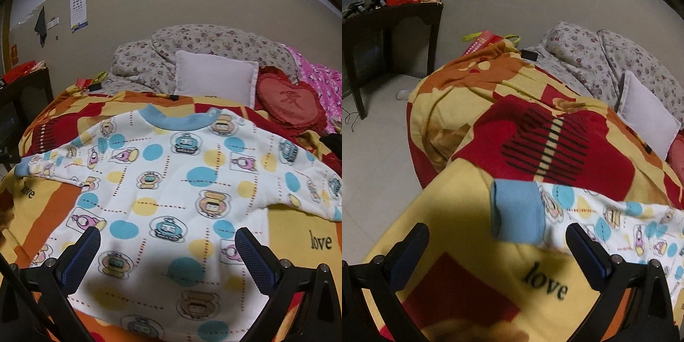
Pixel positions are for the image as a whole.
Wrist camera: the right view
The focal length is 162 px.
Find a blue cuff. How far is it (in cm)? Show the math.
Pixel: (517, 210)
Endpoints: (492, 210), (545, 214)
Span in the image = √((545 - 492)² + (214 - 210)²) = 53 px
Actual span ≈ 4.9 cm
Depth = focal length × actual span / span in the image = 162 × 4.9 / 53 = 15.0 cm
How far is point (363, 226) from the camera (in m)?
0.567
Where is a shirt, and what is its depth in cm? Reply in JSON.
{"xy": [631, 226], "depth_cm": 15.9}
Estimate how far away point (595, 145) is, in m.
0.167
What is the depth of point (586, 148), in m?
0.168
